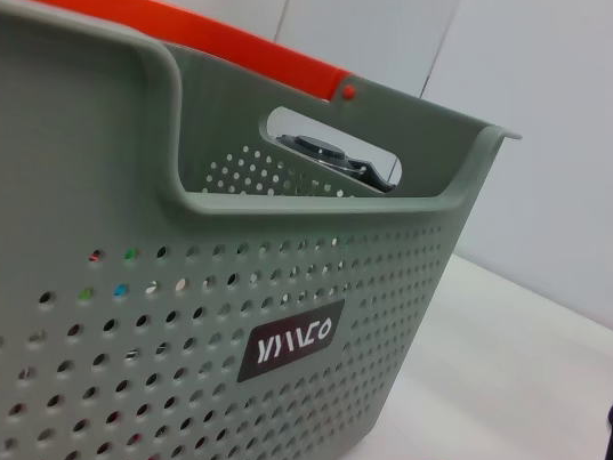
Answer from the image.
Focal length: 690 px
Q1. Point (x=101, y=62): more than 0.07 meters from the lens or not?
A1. yep

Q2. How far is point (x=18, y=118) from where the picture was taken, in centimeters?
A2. approximately 13.5 centimeters

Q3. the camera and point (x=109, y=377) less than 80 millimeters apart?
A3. nope

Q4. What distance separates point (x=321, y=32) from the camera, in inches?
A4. approximately 27.3 inches

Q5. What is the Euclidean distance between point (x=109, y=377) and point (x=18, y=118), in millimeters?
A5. approximately 80 millimeters

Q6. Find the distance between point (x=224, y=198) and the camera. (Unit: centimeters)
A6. approximately 18.8 centimeters

